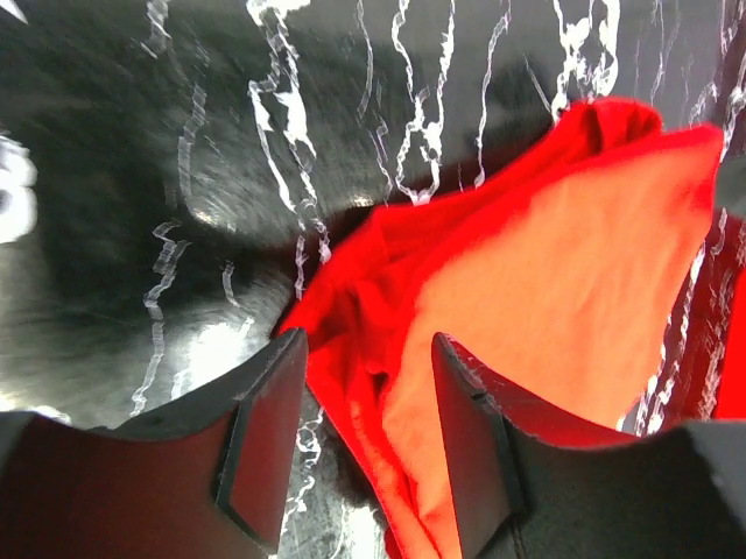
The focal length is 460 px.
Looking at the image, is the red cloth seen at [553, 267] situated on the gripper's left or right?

right

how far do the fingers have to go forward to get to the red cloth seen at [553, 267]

approx. 2.4in

